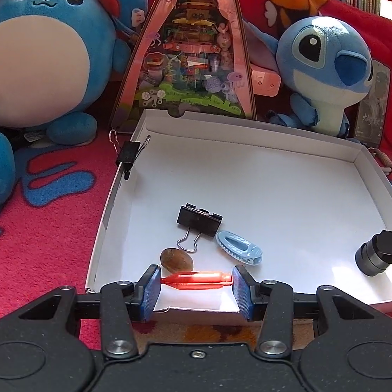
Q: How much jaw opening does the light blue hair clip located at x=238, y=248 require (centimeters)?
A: Around 1.7 cm, I'd say.
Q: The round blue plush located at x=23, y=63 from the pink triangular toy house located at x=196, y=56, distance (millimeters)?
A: Approximately 182 mm.
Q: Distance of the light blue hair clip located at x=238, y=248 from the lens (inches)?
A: 7.7 in from the camera.
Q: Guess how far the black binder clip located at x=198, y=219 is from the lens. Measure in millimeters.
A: Maybe 205 mm.
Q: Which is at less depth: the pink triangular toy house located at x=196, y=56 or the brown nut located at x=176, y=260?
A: The brown nut, it seems.
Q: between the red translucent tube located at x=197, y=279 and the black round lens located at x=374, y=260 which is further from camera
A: I think the black round lens.
